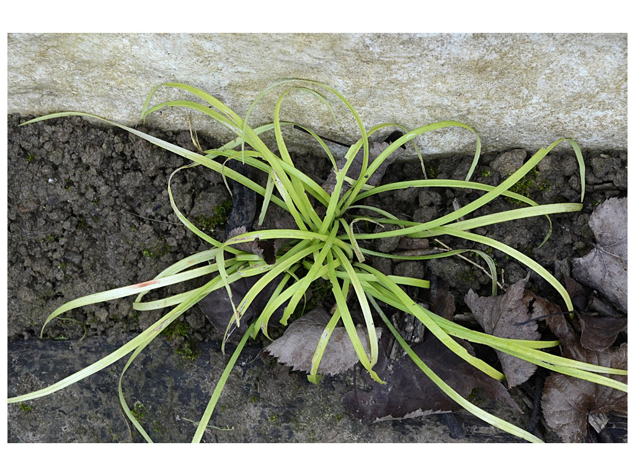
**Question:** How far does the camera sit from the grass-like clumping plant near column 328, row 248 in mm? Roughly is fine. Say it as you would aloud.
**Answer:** Four hundred six millimetres

